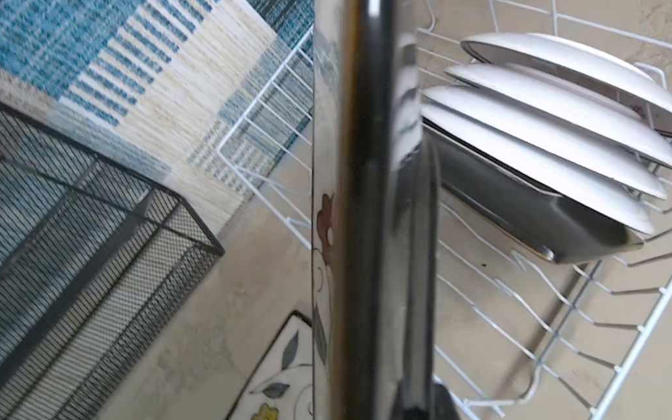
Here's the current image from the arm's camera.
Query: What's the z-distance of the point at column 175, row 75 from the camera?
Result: 0.548 meters, roughly.
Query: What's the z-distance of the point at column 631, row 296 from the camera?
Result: 0.339 meters, roughly.
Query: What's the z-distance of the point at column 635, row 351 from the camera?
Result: 0.235 meters, roughly.
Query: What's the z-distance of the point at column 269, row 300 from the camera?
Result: 0.559 meters, roughly.
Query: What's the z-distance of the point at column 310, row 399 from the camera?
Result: 0.464 meters, roughly.
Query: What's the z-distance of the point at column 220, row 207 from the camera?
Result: 0.663 meters, roughly.
